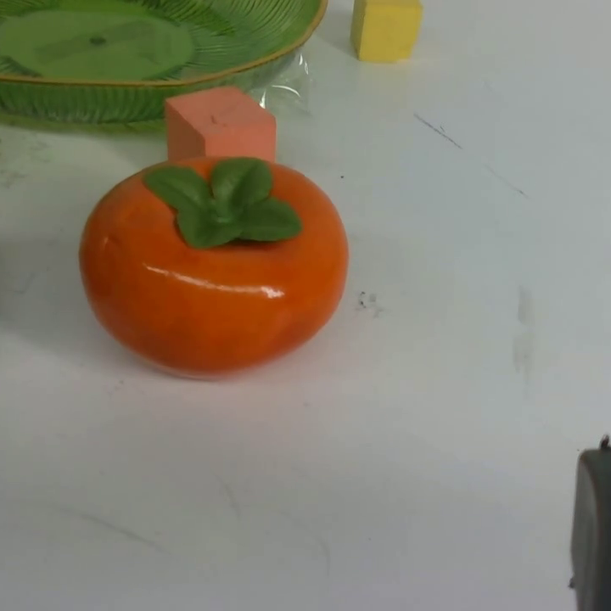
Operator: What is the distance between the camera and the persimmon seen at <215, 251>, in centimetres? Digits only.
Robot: 23.9
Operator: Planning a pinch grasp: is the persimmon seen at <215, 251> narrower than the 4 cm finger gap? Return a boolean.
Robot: False
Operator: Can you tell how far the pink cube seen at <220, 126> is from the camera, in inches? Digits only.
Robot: 13.0
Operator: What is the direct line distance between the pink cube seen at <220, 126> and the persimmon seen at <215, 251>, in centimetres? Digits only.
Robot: 11.1
